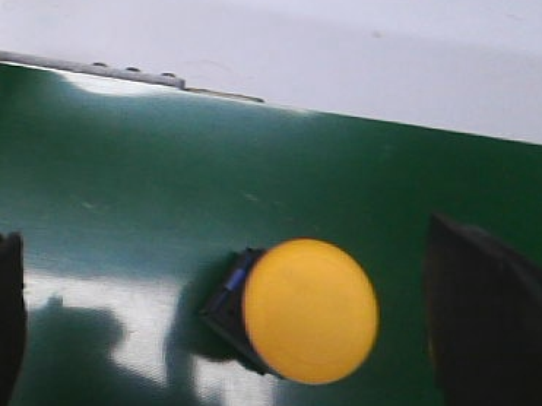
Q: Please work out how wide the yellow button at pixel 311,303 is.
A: 3 cm
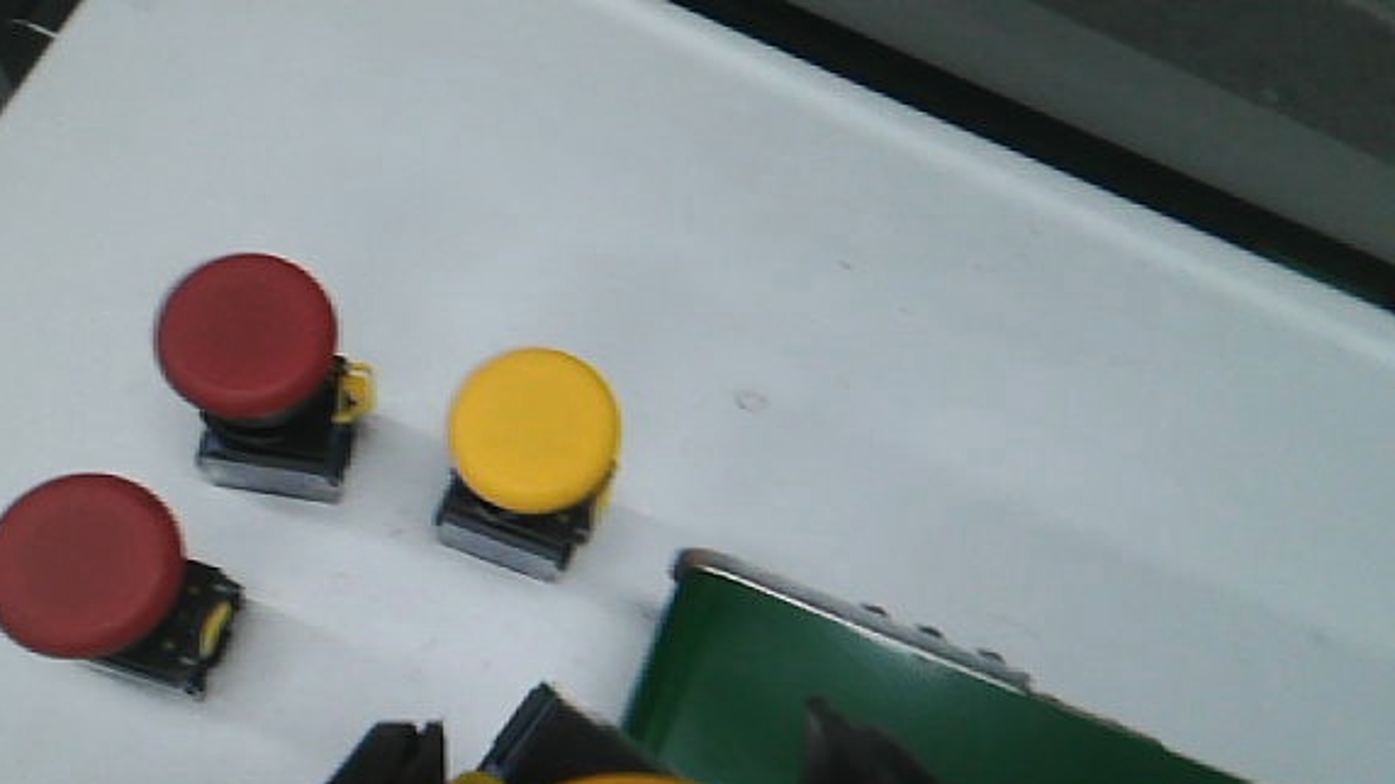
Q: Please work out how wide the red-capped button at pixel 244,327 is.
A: 4 cm
